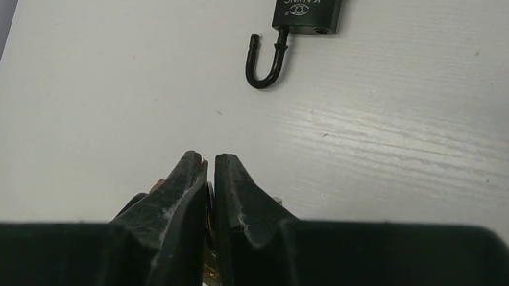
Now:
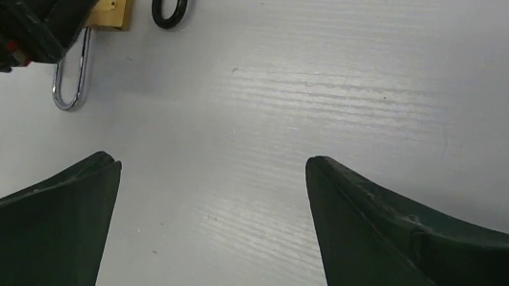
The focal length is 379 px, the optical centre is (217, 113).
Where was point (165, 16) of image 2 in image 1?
[258, 77]
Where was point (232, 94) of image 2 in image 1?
[322, 158]
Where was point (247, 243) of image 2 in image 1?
out of view
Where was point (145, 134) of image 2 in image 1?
hidden
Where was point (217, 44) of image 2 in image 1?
[309, 108]
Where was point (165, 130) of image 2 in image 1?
hidden
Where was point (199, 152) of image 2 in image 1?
hidden
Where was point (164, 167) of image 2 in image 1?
hidden
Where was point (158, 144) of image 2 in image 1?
hidden
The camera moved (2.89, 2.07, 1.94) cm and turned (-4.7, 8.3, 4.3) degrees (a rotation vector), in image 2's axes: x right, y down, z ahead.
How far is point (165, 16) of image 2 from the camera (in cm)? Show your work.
Match in image 1: (258, 77)
Lens distortion: small
Corrected for the turn = (258, 77) rotated by (4.7, -8.3, -4.3) degrees = (199, 45)
Shift in x = 199 - 165 = 34 px
Pixels from centre = 199 - 217 = -18 px
Depth = (focal length * move right - pixels from centre * move ahead) / shift = (379 * 2.89 - (-18) * 1.94) / 34 = (1095.31 - (-34.92)) / 34 = 1130.23 / 34 = 33.2 cm
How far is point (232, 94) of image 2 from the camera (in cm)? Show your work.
Match in image 1: (322, 158)
Lens distortion: small
Corrected for the turn = (322, 158) rotated by (4.7, -8.3, -4.3) degrees = (266, 120)
Shift in x = 266 - 232 = 34 px
Pixels from centre = 266 - 217 = 49 px
Depth = (focal length * move right - pixels from centre * move ahead) / shift = (379 * 2.89 - 49 * 1.94) / 34 = (1095.31 - 95.06) / 34 = 1000.25 / 34 = 29.4 cm
